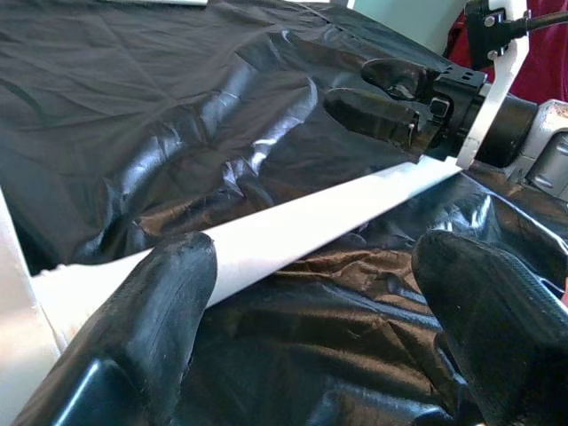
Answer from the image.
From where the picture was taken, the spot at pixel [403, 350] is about 0.190 m away.
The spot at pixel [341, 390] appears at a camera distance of 0.173 m.
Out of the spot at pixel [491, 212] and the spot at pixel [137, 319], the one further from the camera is the spot at pixel [491, 212].
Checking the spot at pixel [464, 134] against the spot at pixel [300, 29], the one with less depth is the spot at pixel [464, 134].
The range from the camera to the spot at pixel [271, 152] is 0.265 m.
